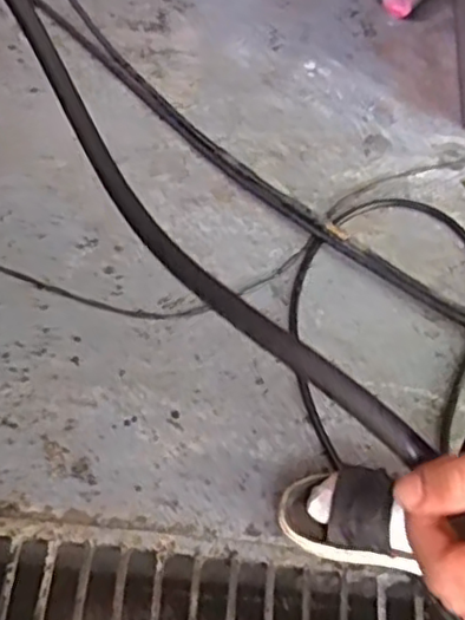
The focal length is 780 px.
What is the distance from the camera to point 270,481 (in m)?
1.093

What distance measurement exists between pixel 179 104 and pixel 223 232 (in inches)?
11.60

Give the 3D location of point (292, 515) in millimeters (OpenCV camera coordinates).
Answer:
(78, 271, 1029)

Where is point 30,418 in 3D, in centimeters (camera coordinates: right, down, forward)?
(-29.5, 15.8, 112.1)

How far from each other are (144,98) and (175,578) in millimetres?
850

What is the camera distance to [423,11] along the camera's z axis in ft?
5.299

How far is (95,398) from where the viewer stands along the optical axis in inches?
45.14

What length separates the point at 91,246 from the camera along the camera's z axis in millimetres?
1280

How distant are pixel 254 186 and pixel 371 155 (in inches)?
8.94

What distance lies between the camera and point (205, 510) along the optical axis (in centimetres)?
106.9

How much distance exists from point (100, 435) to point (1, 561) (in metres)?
0.225

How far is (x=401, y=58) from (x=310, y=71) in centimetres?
19.1

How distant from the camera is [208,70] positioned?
4.914ft

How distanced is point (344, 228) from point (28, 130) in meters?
0.594

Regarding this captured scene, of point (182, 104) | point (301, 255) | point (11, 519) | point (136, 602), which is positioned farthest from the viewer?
point (182, 104)

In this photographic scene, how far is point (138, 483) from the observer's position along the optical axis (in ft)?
3.544

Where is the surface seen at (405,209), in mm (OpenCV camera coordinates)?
(299, -174, 1358)

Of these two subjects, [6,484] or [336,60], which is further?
[336,60]

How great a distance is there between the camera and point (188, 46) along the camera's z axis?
1527mm

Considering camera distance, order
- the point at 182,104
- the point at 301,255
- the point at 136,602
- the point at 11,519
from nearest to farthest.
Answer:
the point at 11,519 < the point at 136,602 < the point at 301,255 < the point at 182,104

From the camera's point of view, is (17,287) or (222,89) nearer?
(17,287)

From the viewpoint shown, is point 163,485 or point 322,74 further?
point 322,74

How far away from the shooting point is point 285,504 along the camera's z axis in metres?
1.034
